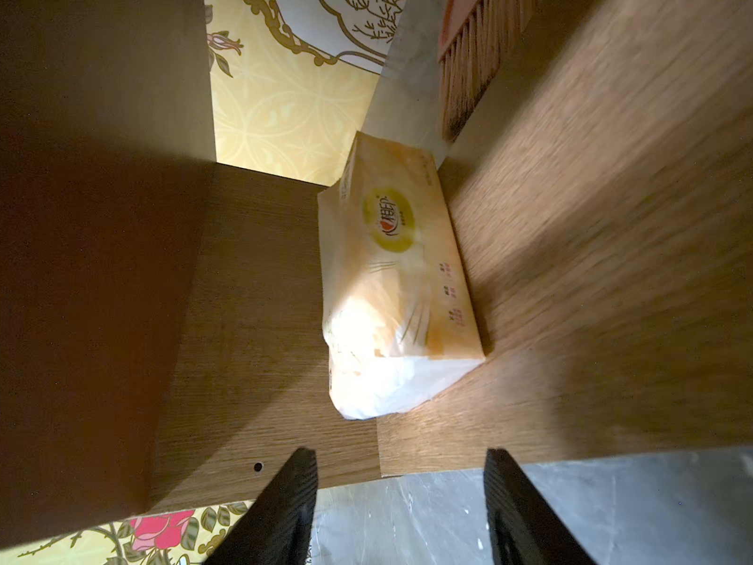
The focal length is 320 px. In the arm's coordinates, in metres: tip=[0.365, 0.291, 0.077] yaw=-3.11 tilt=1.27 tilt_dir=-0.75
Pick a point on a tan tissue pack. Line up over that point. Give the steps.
Tan tissue pack: at (399, 324)
Going straight down, the gripper lands at: (526, 452)
Gap right in the picture ≈ -0.021 m
Gap up in the picture ≈ 0.044 m
Picture right, in the arm's axes = (cos(yaw), sin(yaw)) = (cos(-3.11), sin(-3.11)) = (-1.000, -0.032)
Picture up, in the arm's axes = (-sin(yaw), cos(yaw)) = (0.032, -1.000)
Move = gap right × picture right + gap up × picture up = -0.021 × (-1.000, -0.032) + 0.044 × (0.032, -1.000) = (0.022, -0.043) m
Goal = tip + move = (0.365, 0.291) + (0.022, -0.043) = (0.387, 0.248) m
Distance to move = √(0.022² + (-0.043)²) = 0.048 m
Lined up to begin with (within 0.02 m)? 0.048 ≥ 0.02, so no
